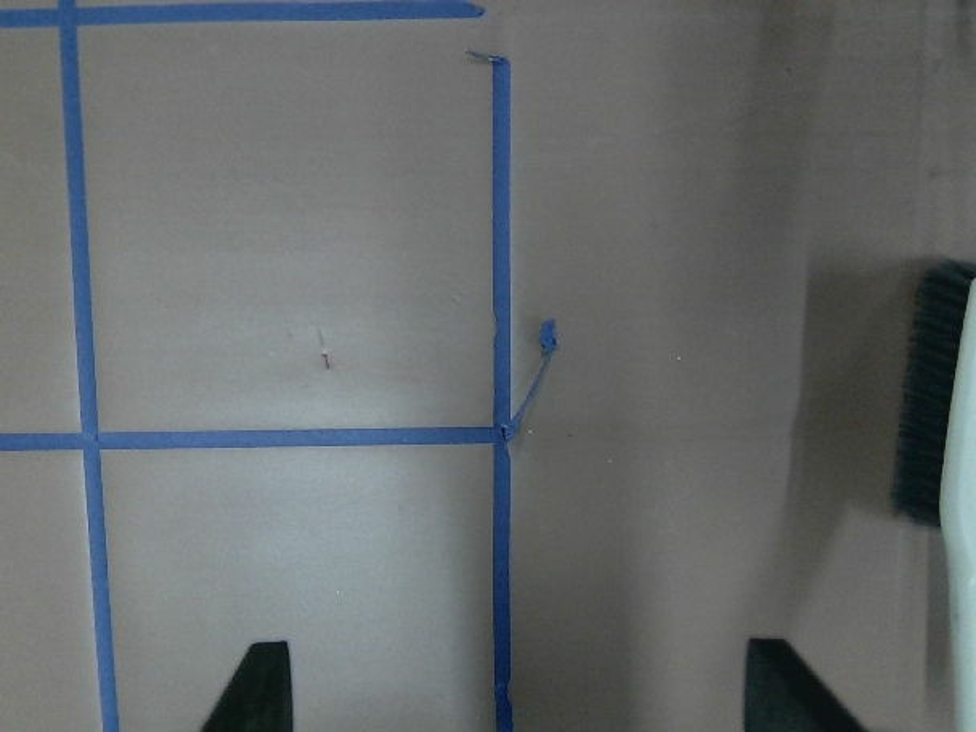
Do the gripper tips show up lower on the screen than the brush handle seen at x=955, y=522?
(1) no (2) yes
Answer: 2
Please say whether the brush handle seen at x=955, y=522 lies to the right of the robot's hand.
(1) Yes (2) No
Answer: 1
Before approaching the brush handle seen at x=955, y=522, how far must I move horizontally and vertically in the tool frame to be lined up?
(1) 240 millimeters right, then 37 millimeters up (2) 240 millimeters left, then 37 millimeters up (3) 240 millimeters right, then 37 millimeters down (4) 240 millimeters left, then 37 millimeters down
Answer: 3
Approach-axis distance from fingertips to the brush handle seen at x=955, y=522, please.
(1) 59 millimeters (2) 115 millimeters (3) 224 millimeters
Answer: 3
